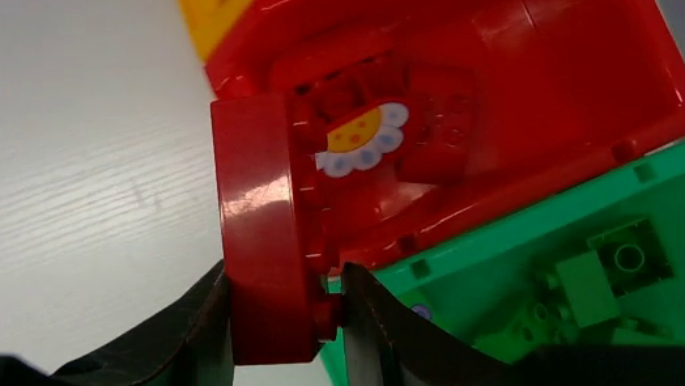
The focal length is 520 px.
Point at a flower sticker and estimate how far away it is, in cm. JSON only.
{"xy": [366, 135], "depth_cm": 23.7}
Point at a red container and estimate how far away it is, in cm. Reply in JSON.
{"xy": [530, 33], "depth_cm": 26.5}
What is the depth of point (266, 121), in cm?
13.1
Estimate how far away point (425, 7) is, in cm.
25.1
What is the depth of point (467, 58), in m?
0.270
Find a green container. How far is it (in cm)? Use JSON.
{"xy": [490, 295], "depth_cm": 25.9}
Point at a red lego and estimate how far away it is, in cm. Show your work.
Location: (262, 232)
Edges: (265, 96), (291, 360)
Size in the image = √((291 - 265)² + (360 - 96)²) = 265 px
Physical size ≈ 6.6 cm
Distance from the camera = focal length · physical size / size in the image = 520 · 6.6 / 265 = 13.0 cm
